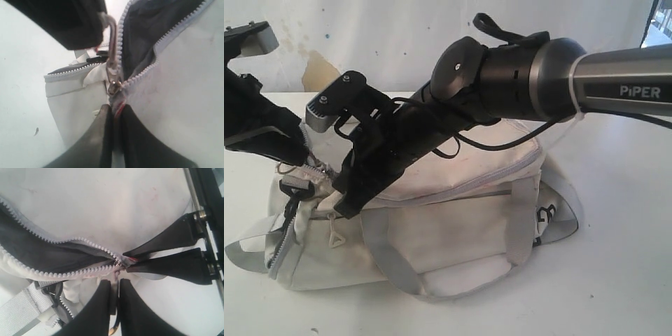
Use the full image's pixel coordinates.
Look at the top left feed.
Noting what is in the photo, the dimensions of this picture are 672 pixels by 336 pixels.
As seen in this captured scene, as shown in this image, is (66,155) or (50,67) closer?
(66,155)

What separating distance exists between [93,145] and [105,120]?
0.023 metres

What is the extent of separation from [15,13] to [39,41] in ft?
0.324

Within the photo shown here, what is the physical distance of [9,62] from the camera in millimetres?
318

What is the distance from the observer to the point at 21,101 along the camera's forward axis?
0.936ft

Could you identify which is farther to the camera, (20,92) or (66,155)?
(20,92)

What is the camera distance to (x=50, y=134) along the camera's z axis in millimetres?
262

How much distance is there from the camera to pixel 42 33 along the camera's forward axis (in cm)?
34.1

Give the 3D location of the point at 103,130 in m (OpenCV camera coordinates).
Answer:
(-0.004, 0.026, 0.084)

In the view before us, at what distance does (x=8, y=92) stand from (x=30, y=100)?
0.043m

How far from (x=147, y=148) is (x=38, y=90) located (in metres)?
0.263

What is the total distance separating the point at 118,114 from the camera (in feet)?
0.338

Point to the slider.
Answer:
[113, 85]

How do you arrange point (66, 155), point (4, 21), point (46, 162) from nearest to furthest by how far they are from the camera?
point (66, 155) → point (46, 162) → point (4, 21)

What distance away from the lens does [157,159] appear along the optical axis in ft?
0.197

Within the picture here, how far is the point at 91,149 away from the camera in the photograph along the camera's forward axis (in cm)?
6.9

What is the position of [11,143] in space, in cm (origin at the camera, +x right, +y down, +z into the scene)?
(-15.0, 10.0, 26.0)

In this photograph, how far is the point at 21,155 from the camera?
0.829 ft
